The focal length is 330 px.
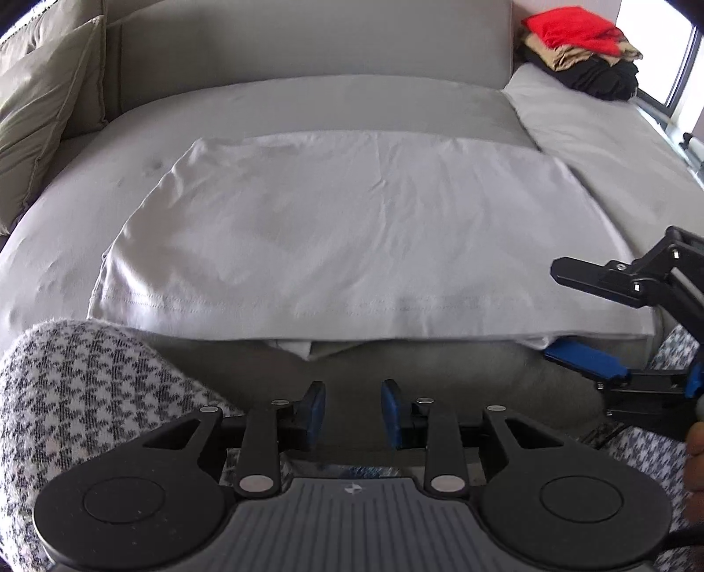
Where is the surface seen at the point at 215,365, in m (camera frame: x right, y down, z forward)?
(-0.077, 0.032, 0.171)

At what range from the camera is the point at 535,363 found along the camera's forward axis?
6.88 inches

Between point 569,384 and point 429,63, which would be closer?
point 569,384

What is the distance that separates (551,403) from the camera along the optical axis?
0.17 meters

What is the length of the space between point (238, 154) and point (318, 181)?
0.336ft

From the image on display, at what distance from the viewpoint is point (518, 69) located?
0.52 meters

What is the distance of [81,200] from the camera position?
0.34m

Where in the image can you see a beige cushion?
(44, 97)

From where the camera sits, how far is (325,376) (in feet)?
0.57

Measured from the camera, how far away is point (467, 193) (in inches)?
10.02

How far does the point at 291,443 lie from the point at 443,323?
112mm

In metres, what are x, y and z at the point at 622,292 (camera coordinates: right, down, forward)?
(0.135, -0.008, 0.123)

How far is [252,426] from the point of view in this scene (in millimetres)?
83

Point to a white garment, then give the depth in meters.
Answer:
[352, 228], 0.223 meters

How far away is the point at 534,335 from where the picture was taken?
167mm

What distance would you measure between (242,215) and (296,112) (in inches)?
12.53

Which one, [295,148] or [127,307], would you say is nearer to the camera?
[127,307]

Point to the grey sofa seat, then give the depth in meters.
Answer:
(88,228), 0.293 meters

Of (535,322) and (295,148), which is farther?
(295,148)

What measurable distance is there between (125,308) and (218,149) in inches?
8.06
